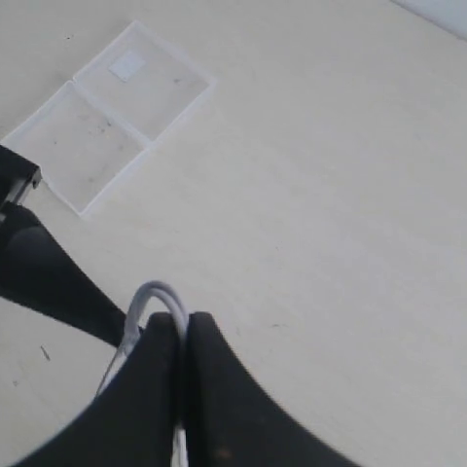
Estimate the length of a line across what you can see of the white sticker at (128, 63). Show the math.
Physical size ≈ 3.3 cm
Endpoints: (116, 75), (137, 55)
Size in the image = √((137 − 116)² + (75 − 55)²) = 29 px
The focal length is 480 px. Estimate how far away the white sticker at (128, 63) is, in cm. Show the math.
Distance = focal length × physical size ÷ size in the image = 480 × 3.3 ÷ 29 = 54.6 cm
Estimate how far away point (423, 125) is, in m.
0.475
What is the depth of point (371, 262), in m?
0.432
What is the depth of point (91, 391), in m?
0.408
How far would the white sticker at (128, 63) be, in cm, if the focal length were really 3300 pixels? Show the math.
Distance = focal length × physical size ÷ size in the image = 3300 × 3.3 ÷ 29 = 375.5 cm
